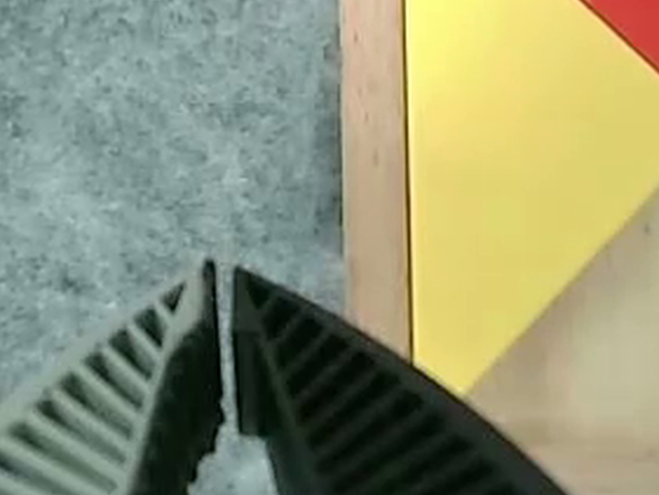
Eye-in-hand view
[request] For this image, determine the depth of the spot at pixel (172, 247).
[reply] 17.8 cm
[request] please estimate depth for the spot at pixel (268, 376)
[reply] 11.0 cm
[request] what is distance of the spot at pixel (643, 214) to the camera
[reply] 17.5 cm
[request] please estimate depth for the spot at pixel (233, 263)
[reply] 17.8 cm
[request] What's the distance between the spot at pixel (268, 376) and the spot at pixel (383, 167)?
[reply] 6.6 cm
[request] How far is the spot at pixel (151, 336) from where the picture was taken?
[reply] 11.5 cm
